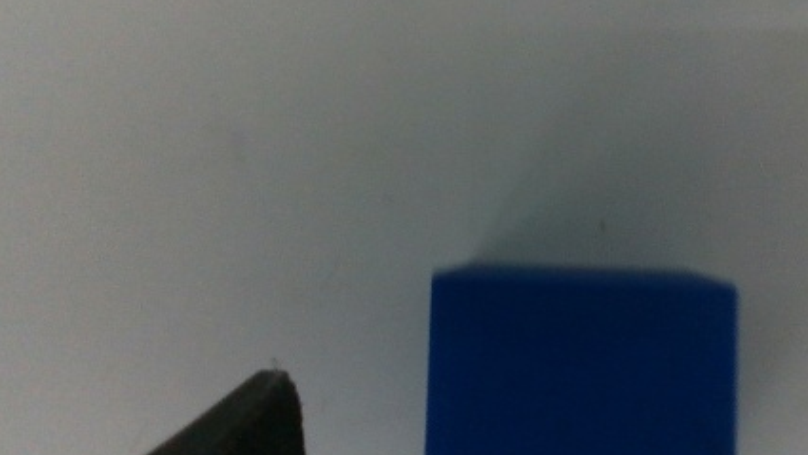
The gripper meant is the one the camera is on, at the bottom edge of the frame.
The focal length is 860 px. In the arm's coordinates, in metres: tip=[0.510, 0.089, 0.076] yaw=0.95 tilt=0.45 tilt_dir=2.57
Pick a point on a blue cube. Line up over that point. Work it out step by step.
Blue cube: at (584, 410)
Going straight down, the gripper lands at: (554, 434)
Gap right in the picture: about 0.005 m
Gap up in the picture: about 0.003 m
Picture right, in the arm's axes = (cos(yaw), sin(yaw)) = (cos(0.95), sin(0.95)) = (0.582, 0.813)
Picture up, in the arm's axes = (-sin(yaw), cos(yaw)) = (-0.813, 0.582)
Move = gap right * picture right + gap up * picture up = 0.005 * (0.582, 0.813) + 0.003 * (-0.813, 0.582) = (0.000, 0.006) m
New position = tip + move = (0.510, 0.089) + (0.000, 0.006) = (0.510, 0.095) m
Distance to move = sqrt(0.000^2 + 0.006^2) = 0.006 m
Lined up already (within 0.02 m)? 0.006 < 0.02, so yes
